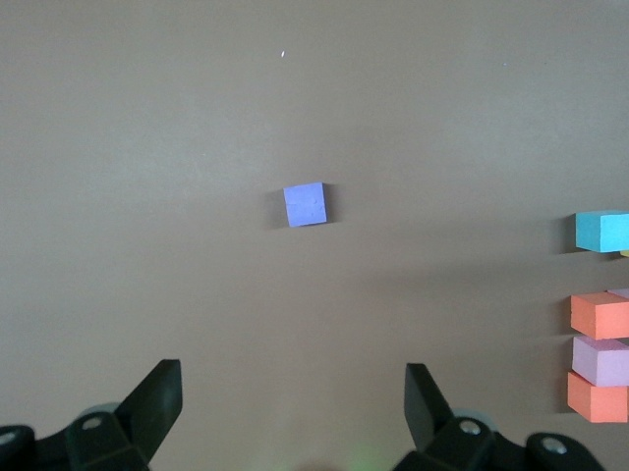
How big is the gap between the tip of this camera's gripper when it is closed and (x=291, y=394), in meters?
0.574

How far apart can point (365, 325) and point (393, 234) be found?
0.554 feet

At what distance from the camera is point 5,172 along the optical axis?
64.2 centimetres

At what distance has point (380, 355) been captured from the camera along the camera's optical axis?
26.80 inches

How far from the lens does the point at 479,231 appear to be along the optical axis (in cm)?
64.9

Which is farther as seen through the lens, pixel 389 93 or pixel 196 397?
pixel 196 397

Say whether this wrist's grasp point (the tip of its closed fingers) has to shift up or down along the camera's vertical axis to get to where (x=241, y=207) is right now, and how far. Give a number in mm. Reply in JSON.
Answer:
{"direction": "up", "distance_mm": 117}

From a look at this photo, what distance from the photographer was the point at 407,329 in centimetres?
67.4

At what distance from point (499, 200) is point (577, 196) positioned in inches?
5.21

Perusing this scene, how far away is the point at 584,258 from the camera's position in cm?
65.5

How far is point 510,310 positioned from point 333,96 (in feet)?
1.572

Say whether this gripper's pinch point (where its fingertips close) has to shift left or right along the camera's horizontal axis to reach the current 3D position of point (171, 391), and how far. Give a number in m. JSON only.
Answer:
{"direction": "left", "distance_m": 0.045}

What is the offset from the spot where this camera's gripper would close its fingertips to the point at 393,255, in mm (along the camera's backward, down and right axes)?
(-491, -35, 141)

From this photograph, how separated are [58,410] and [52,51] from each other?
2.076 feet

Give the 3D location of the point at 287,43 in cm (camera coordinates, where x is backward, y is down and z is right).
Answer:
(-61.0, -31.6, -4.8)

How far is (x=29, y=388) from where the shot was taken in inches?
27.38

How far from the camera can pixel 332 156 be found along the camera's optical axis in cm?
63.4

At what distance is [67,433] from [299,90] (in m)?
0.599

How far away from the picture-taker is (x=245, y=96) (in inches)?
24.48

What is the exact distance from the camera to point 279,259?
0.659 metres

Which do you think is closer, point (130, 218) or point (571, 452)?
point (571, 452)

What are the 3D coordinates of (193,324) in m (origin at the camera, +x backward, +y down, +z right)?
(-0.676, 0.151, -0.221)

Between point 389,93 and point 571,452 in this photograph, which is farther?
point 389,93

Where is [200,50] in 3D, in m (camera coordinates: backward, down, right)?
(-0.612, -0.307, -0.189)

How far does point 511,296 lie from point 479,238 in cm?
12.1
